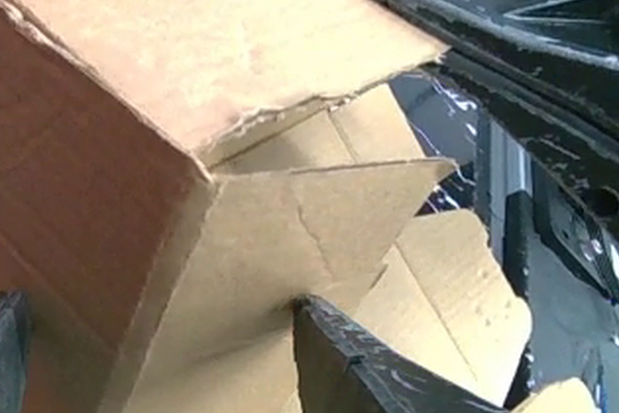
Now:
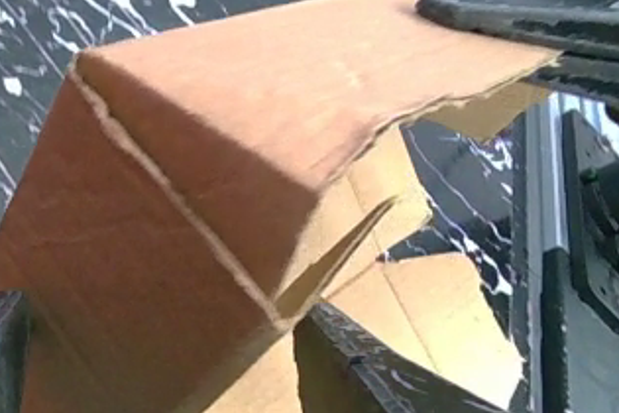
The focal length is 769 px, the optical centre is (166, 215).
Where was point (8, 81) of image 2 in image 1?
out of view
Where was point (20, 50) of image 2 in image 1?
out of view
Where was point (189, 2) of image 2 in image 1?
out of view
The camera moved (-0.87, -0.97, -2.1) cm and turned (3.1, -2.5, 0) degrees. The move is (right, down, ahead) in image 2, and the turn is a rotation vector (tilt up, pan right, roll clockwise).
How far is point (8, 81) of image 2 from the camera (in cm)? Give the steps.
In image 1: out of view, so can't triangulate
Estimated depth ≈ 25.3 cm
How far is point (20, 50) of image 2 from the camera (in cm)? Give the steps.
In image 1: out of view, so can't triangulate
Estimated depth ≈ 26.3 cm
